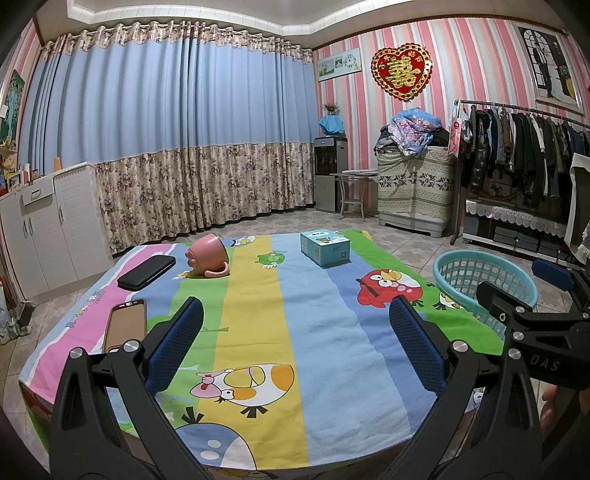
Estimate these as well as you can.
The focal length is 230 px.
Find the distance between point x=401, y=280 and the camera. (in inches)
15.1 in.
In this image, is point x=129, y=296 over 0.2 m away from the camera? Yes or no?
Yes.
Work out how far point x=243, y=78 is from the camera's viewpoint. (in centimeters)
228.2 cm.
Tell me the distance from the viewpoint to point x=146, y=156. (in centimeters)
182.9 cm.
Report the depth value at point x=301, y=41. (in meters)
2.486 m.
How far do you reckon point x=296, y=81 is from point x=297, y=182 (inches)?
60.3 in.
